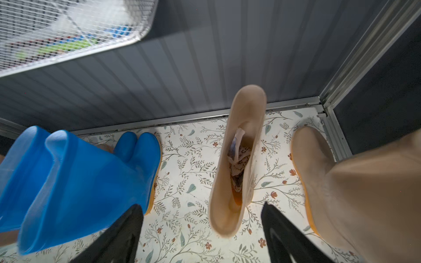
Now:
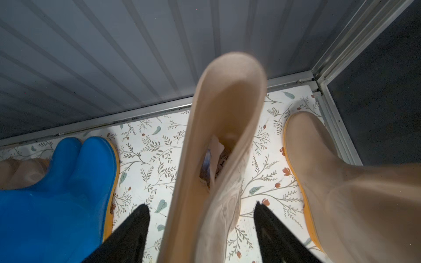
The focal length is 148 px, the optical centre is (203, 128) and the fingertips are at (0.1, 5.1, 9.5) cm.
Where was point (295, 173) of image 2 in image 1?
[299, 174]
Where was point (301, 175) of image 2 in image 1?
[304, 175]
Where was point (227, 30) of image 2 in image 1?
[251, 62]
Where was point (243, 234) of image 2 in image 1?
[254, 216]
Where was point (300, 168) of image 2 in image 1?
[303, 169]
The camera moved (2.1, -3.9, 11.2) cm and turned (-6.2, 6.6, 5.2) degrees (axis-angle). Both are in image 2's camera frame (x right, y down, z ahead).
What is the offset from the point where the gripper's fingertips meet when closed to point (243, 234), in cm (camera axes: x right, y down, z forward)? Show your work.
Same point in image 1: (254, 216)
Lens distortion: small
Corrected for the turn = (254, 216) rotated by (6.2, -6.6, -5.2) degrees = (240, 189)
Shift in y = 189 - 234 = -45 px
Pixels from centre = 189 - 128 = 61 px
Depth = (focal length * move down - pixels from centre * move ahead) / shift = (148 * (-3.9) - 61 * 11.2) / (-45) = (-577.2 - 683.2) / (-45) = -1260.4 / (-45) = 28.0 cm
Right of the camera ≈ 7.6 cm
Down from the camera ≈ 18.6 cm
From the fingertips = (right, down, depth) - fingertips = (7.6, 18.6, 28.0) - (0.1, 5.1, 9.5) = (7.5, 13.5, 18.5) cm
Between the fingers? no
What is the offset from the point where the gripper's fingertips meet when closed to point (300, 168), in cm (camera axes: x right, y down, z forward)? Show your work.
Same point in image 1: (303, 169)
Lens distortion: small
Corrected for the turn = (303, 169) rotated by (6.2, -6.6, -5.2) degrees = (280, 142)
Shift in y = 142 - 168 = -26 px
Pixels from centre = 142 - 128 = 14 px
Depth = (focal length * move down - pixels from centre * move ahead) / shift = (148 * (-3.9) - 14 * 11.2) / (-26) = (-577.2 - 156.8) / (-26) = -734 / (-26) = 28.2 cm
Right of the camera ≈ 18.4 cm
Down from the camera ≈ 7.0 cm
From the fingertips = (right, down, depth) - fingertips = (18.4, 7.0, 28.2) - (0.1, 5.1, 9.5) = (18.3, 1.9, 18.7) cm
Between the fingers? no
